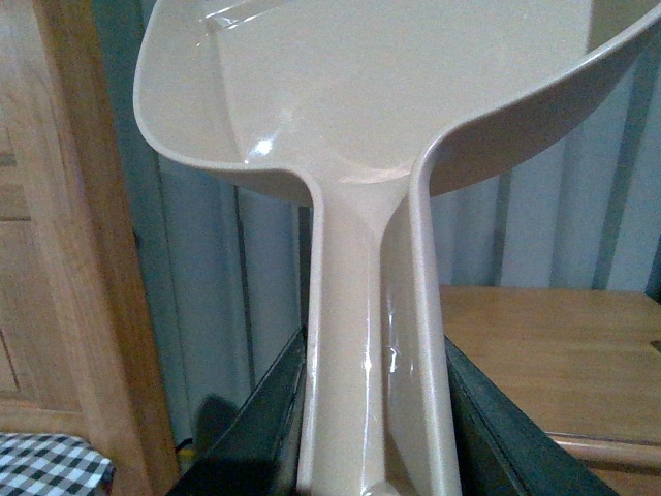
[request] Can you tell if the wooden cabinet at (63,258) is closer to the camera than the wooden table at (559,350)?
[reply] yes
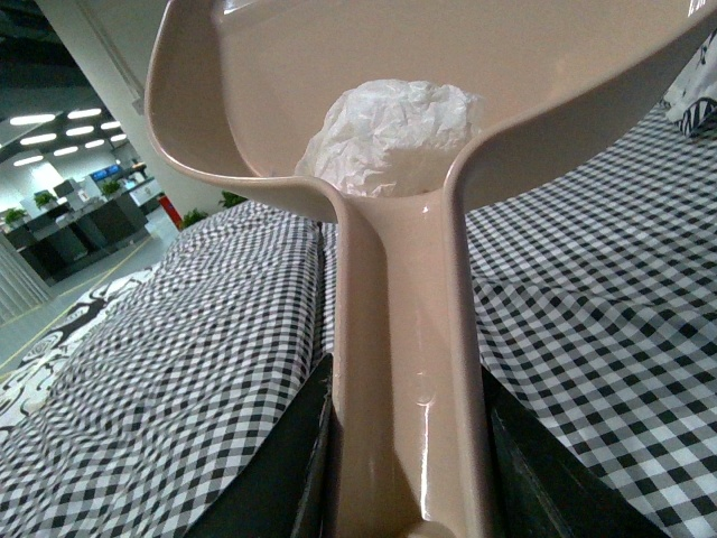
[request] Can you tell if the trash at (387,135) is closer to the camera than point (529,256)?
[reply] yes
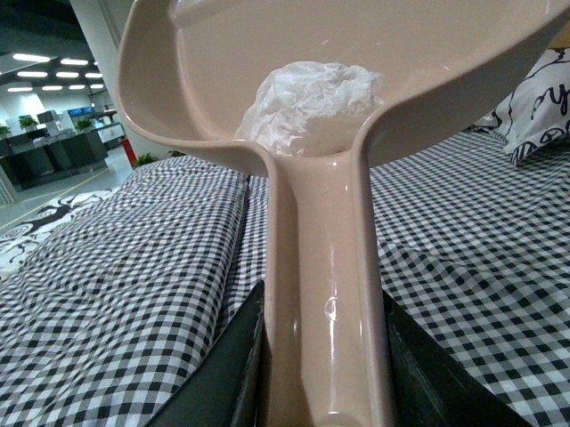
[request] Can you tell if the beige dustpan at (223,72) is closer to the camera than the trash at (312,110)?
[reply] no
